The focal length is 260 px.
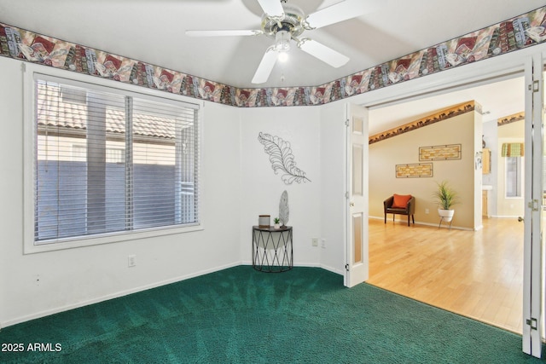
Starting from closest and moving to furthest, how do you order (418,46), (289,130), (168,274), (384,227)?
1. (418,46)
2. (168,274)
3. (289,130)
4. (384,227)

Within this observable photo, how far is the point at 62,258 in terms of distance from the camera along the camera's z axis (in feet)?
7.95

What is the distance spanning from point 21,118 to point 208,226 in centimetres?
209

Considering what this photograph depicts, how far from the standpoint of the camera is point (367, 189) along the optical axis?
3.24 m

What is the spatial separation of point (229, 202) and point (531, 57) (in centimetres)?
325

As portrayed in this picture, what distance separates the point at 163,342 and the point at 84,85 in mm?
2439

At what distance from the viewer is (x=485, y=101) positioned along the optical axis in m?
6.05

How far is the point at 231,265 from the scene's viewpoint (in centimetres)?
363

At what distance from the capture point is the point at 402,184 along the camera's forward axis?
7594mm

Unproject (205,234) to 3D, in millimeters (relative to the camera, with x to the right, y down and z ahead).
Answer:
(-878, 673, 3396)

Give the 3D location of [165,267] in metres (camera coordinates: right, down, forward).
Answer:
(-1.25, 1.00, 3.07)

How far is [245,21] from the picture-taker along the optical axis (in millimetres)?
2121

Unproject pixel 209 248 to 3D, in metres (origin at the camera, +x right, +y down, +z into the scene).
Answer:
(-0.83, 0.87, 3.44)

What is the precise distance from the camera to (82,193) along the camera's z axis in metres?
2.58

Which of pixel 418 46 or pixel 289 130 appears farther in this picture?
pixel 289 130

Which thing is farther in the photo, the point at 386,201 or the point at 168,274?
the point at 386,201

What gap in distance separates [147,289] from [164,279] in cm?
20

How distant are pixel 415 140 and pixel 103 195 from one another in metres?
7.46

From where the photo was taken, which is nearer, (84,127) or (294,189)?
(84,127)

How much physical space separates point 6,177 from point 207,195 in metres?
1.86

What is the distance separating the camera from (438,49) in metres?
2.47

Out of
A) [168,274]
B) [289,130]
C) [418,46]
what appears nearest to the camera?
[418,46]

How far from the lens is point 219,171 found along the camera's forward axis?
3.54 m
